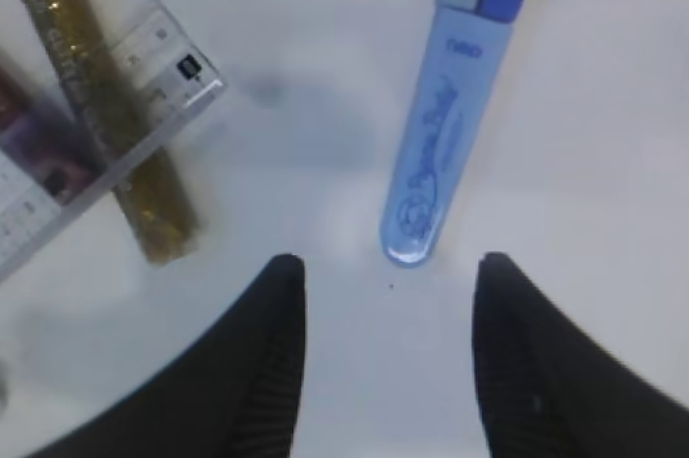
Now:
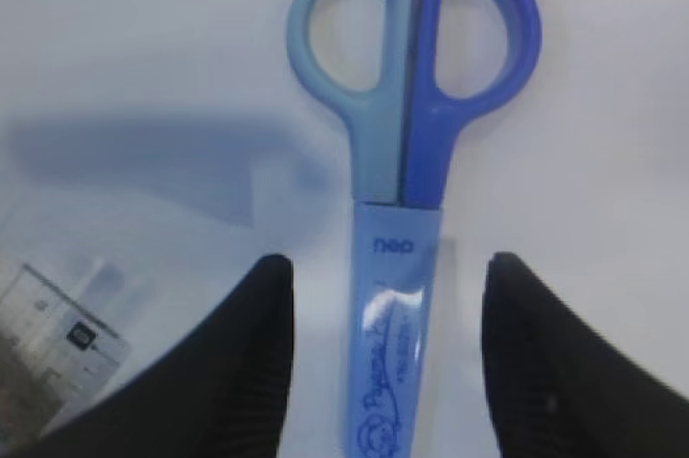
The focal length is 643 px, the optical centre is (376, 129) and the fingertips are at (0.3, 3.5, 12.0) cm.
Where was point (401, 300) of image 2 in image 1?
[460, 97]
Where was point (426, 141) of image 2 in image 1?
out of view
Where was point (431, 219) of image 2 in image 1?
[502, 32]
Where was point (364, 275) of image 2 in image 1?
[433, 68]
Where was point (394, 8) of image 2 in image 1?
out of view
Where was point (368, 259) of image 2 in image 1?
[439, 55]
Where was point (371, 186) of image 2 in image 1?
out of view
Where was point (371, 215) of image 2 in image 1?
[449, 18]
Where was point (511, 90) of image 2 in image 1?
out of view
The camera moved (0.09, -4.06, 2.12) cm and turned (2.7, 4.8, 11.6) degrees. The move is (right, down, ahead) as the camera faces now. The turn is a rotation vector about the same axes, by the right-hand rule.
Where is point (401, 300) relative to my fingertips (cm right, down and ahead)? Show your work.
In image 1: (460, 97)
Lens distortion: small
Corrected for the turn = (460, 97) rotated by (-2.7, -4.8, -11.6) degrees = (401, 117)
Disparity in y = 117 - 300 = -183 px
Pixels from centre = 117 - 129 = -12 px
Depth = (focal length * move down - pixels from centre * move ahead) / disparity = (643 * (-4.06) - (-12) * 2.12) / (-183) = (-2610.58 - (-25.44)) / (-183) = -2585.14 / (-183) = 14.1 cm
Right of the camera = (x - centre x) * depth / focal length = (401 - 376) * 14.1 / 643 = 0.5 cm
Down from the camera = (y - centre y) * depth / focal length = (300 - 129) * 14.1 / 643 = 3.7 cm
Offset = (right, down, depth) - fingertips = (0.5, 3.7, 14.1) - (0.3, 3.5, 12.0) = (0.2, 0.2, 2.1) cm
Is that point where the fingertips would close? no
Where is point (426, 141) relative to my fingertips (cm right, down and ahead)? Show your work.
In image 1: out of view, so can't triangulate
Depth: about 13.8 cm
Right of the camera = (x - centre x) * depth / focal length = (426 - 376) * 13.8 / 643 = 1.1 cm
Down from the camera = (y - centre y) * depth / focal length = (141 - 129) * 13.8 / 643 = 0.3 cm
Offset = (right, down, depth) - fingertips = (1.1, 0.3, 13.8) - (0.3, 3.5, 12.0) = (0.8, -3.2, 1.8) cm
Is that point where the fingertips would close? no
